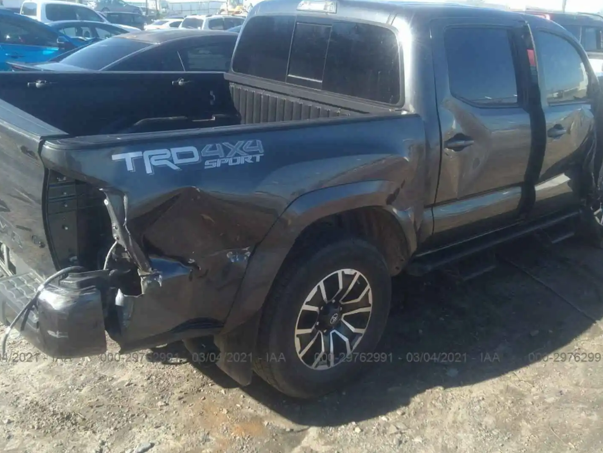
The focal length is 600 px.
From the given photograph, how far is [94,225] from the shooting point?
2.55 metres

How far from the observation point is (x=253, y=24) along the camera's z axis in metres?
4.44

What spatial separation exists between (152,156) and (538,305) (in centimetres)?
319

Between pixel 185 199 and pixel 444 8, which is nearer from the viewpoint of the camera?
pixel 185 199

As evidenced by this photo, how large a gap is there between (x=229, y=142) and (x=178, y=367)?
156 cm

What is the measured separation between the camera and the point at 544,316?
4.23 m

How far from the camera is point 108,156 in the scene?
7.35ft

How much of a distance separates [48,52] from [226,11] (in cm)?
2253

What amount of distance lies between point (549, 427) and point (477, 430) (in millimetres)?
382

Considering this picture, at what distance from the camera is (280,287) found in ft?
9.53

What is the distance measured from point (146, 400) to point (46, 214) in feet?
4.07

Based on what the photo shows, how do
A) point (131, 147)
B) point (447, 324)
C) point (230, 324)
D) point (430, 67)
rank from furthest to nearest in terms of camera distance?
point (447, 324) → point (430, 67) → point (230, 324) → point (131, 147)

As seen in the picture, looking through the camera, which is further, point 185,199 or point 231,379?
point 231,379

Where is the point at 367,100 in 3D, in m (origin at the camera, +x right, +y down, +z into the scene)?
(0.39, -0.75, 3.57)

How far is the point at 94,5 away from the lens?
3406 centimetres

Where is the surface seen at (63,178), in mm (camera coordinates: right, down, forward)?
(-948, -192, 2398)

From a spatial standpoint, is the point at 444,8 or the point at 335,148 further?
the point at 444,8

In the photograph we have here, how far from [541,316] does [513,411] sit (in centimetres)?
118

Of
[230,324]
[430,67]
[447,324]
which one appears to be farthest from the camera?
[447,324]

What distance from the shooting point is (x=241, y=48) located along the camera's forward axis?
455 cm

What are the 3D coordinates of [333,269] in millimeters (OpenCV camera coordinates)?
(159, 216, 3053)

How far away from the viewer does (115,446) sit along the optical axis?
289 cm

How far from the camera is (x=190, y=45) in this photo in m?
7.54
